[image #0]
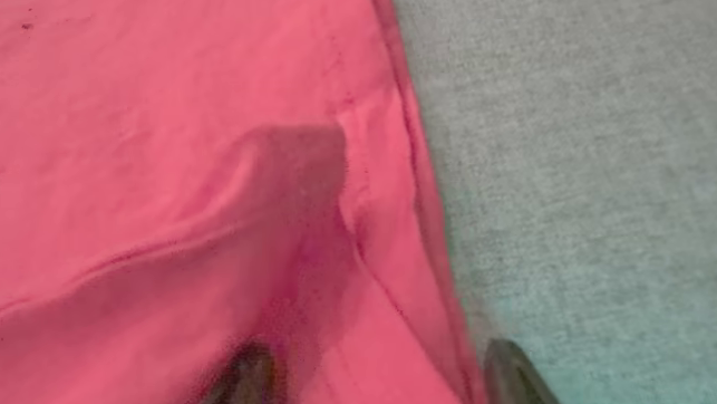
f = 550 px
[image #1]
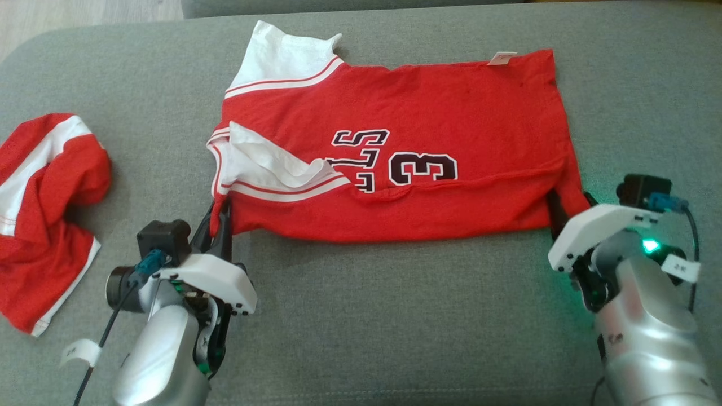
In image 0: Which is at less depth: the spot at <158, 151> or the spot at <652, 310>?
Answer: spot at <652, 310>
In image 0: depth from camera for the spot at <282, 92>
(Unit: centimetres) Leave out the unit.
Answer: 14.9
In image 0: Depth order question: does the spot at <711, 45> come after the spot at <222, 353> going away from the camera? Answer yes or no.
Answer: yes
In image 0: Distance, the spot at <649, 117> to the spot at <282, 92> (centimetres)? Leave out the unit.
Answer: 8.7
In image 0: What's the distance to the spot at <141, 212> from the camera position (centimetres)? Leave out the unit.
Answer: 13.5
